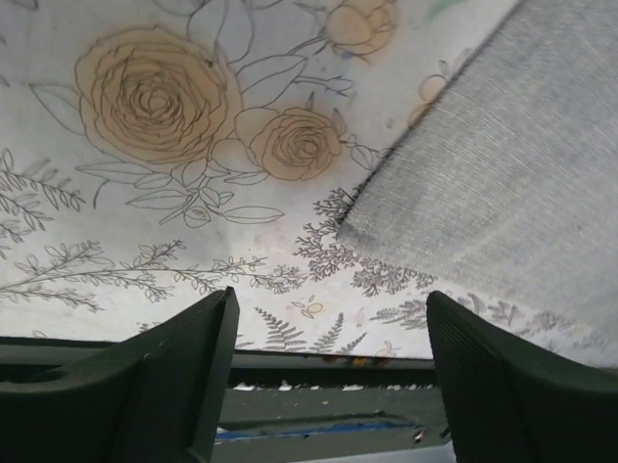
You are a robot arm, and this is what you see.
Which way is the cloth at pixel (554, 196) from the gripper, left or right?
Right.
how far ahead of the gripper tips is the cloth at pixel (554, 196) along its axis
A rough figure will do.
5 centimetres.
